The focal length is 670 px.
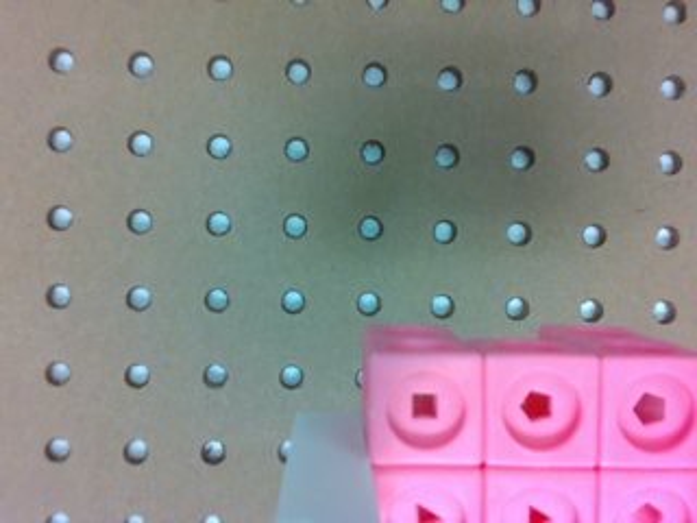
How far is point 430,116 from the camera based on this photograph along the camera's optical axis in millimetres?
223

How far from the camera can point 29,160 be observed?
21.7 centimetres

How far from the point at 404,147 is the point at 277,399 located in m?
0.095

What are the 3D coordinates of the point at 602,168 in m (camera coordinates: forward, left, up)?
(0.229, -0.086, 0.031)

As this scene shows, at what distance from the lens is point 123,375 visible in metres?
0.221

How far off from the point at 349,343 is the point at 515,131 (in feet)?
0.295

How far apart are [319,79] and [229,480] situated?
0.447 ft

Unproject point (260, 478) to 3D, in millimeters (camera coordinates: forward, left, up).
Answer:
(225, 30, -73)

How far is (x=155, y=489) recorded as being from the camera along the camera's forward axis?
22.3 cm

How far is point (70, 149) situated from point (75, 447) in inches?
3.84

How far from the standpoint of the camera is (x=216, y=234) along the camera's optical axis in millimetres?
222

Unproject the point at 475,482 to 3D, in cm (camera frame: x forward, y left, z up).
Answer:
(10.9, -2.1, -3.6)

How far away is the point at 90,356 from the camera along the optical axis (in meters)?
0.221

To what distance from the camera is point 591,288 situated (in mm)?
228

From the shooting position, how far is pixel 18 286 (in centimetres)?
21.8

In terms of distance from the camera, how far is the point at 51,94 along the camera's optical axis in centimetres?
21.6

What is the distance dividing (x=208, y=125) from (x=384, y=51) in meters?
0.063

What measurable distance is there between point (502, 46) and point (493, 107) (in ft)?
0.066
